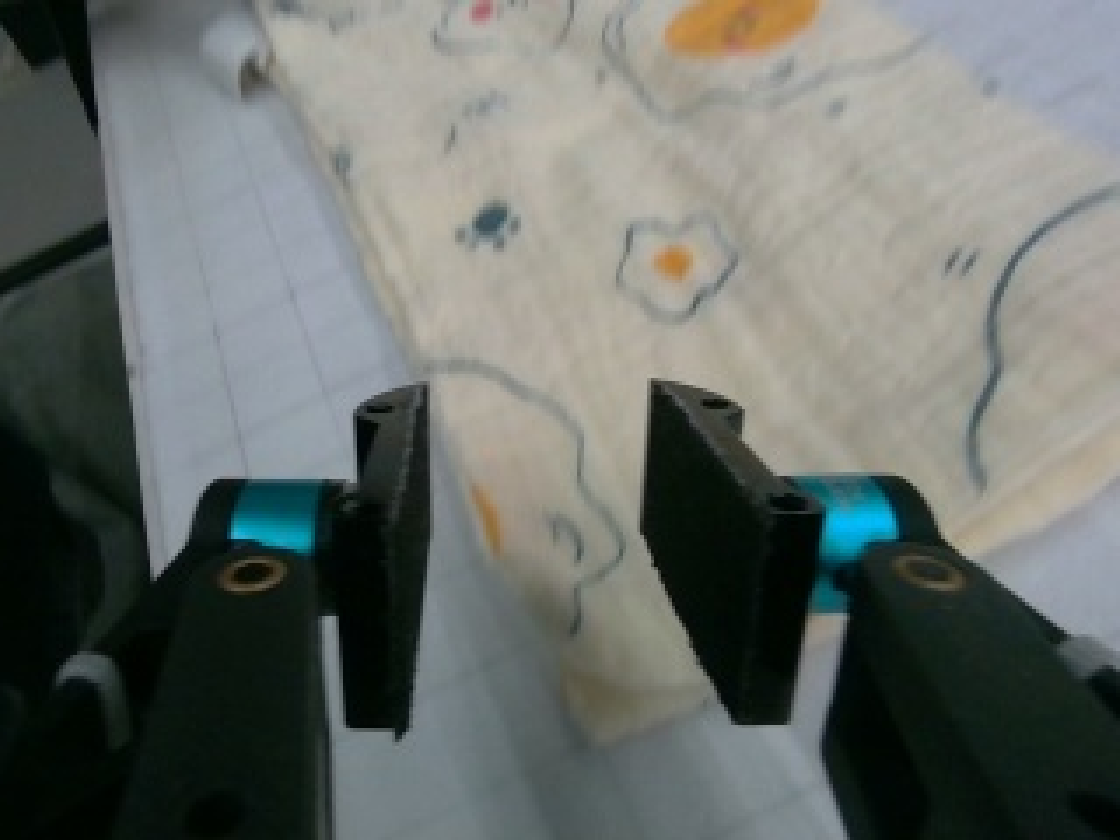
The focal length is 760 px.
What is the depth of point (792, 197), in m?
0.181
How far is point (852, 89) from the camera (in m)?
0.196
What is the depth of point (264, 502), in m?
0.080
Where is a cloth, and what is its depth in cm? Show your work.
Position in the image: (712, 194)
Endpoints: (427, 374), (1031, 112)
Span in pixels = √((1031 - 427)² + (374 - 112)²) = 658 px
True span ≈ 15.3 cm
Distance from the camera = focal length · true span / span in pixels = 760 · 15.3 / 658 = 17.7 cm
